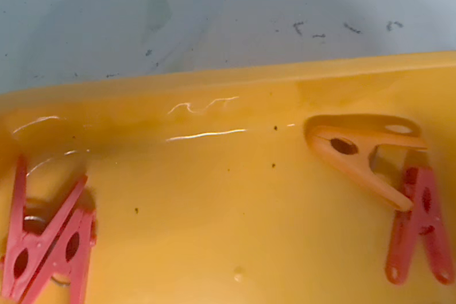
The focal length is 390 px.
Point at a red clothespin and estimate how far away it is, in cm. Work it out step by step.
Location: (45, 254)
Opposite edges: (6, 247), (88, 259)
Size in the image = √((88 − 6)² + (259 − 247)²) = 83 px
True size ≈ 3.5 cm
Depth = focal length × true size ÷ size in the image = 390 × 3.5 ÷ 83 = 16.4 cm
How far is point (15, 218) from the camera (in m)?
0.166
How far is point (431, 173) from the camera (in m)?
0.198
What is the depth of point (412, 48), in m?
0.213
